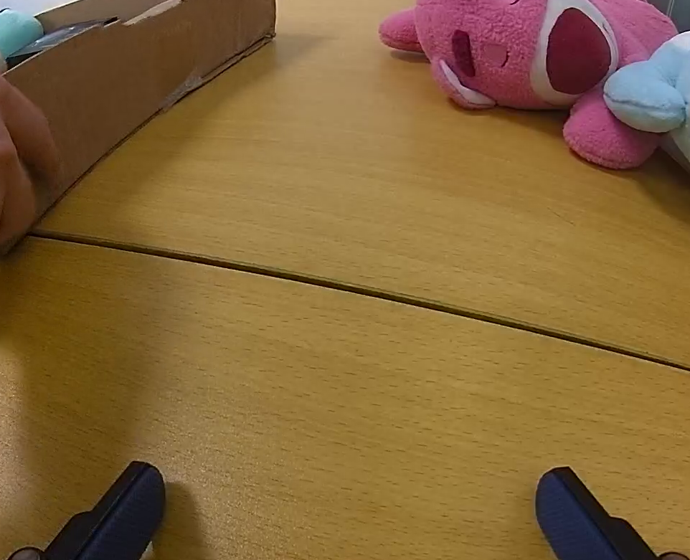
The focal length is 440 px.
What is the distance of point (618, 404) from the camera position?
12.0 cm

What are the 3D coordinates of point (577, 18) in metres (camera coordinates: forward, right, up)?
(0.198, 0.132, 0.158)

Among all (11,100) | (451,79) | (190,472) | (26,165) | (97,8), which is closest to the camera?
(190,472)

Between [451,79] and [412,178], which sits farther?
[451,79]

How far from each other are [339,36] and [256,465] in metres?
0.40

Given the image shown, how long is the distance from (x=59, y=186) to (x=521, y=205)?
23.2cm

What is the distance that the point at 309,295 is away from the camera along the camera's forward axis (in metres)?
0.15

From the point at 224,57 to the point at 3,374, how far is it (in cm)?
27.3

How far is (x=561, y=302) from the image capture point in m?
0.15

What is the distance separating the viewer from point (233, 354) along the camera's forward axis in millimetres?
136

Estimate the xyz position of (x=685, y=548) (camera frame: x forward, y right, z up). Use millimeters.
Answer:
(84, 104, -76)

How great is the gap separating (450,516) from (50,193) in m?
0.23

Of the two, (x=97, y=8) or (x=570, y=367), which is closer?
(x=570, y=367)

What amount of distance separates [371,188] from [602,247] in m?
0.11

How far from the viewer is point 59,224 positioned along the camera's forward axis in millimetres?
189

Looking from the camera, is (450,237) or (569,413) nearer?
(569,413)

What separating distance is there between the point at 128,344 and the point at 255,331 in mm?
46

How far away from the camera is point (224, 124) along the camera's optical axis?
0.25m

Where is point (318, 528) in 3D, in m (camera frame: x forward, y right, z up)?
(0.098, -0.007, -0.062)

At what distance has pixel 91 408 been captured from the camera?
122 millimetres

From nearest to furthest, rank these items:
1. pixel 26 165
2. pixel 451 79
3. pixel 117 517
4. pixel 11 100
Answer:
pixel 117 517 → pixel 11 100 → pixel 26 165 → pixel 451 79

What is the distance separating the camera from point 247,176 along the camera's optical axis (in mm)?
206

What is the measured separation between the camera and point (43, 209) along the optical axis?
0.626ft
